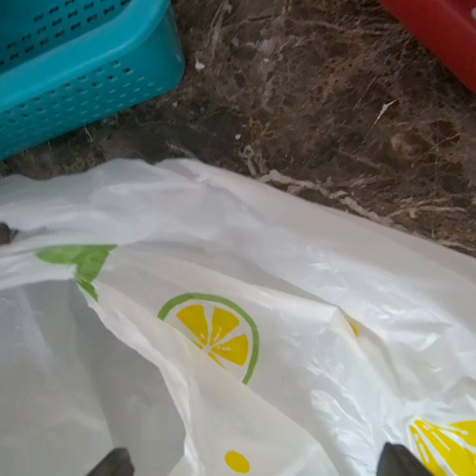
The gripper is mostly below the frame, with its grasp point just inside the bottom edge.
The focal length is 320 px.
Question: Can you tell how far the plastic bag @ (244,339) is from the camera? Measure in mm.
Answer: 204 mm

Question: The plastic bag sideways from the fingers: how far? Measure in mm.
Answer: Left: 10 mm

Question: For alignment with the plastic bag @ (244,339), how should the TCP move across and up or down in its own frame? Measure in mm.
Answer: Left: 10 mm and down: 34 mm

